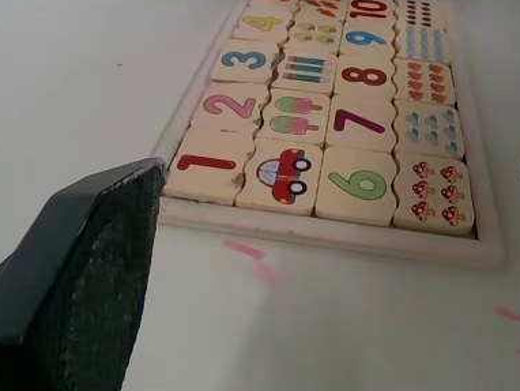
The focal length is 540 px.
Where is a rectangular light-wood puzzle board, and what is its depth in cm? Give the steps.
Pixel: (321, 128)
Endpoints: (183, 100), (479, 136)
Size in the image = sqrt((479 - 183)^2 + (136 - 100)^2) = 298 px
True size: about 12.8 cm
Distance from the camera = focal length * true size / size in the image = 540 * 12.8 / 298 = 23.2 cm
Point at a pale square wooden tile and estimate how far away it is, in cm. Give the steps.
Pixel: (294, 115)
Endpoints: (263, 112), (327, 120)
Size in the image = sqrt((327 - 263)^2 + (120 - 112)^2) = 64 px
True size: about 2.7 cm
Distance from the camera = focal length * true size / size in the image = 540 * 2.7 / 64 = 22.8 cm
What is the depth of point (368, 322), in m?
0.160
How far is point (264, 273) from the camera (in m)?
0.172
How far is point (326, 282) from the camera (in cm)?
17.0
